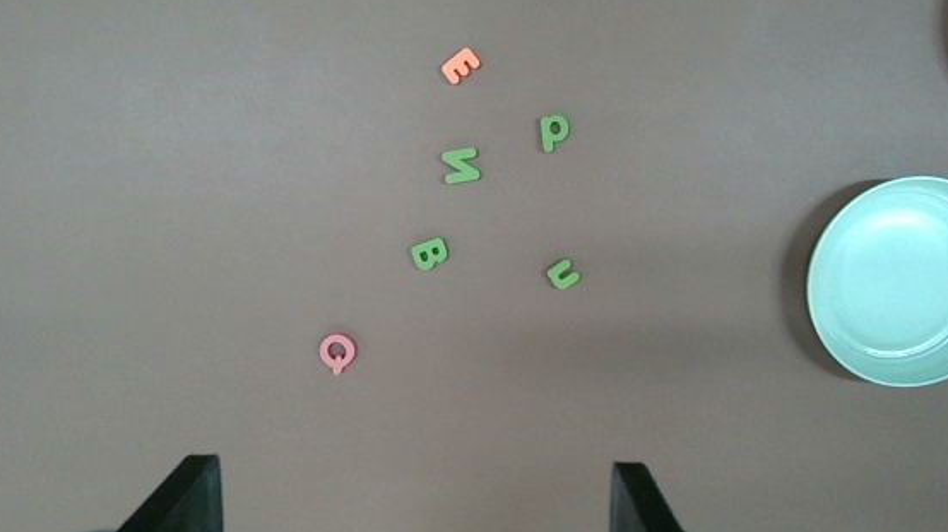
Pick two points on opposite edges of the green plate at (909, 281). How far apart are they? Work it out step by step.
Actual size ≈ 19.8 cm
Edges: (903, 178), (903, 387)
Size in the image = 387 − 178 = 209 px
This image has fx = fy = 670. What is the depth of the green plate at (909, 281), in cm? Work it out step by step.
Distance from the camera = focal length × actual size ÷ size in the image = 670 × 19.8 ÷ 209 = 63.5 cm
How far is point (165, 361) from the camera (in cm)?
64.1
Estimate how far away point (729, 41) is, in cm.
61.4
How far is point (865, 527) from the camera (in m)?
0.67
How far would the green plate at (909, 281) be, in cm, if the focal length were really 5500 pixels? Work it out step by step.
Distance from the camera = focal length × actual size ÷ size in the image = 5500 × 19.8 ÷ 209 = 521.1 cm
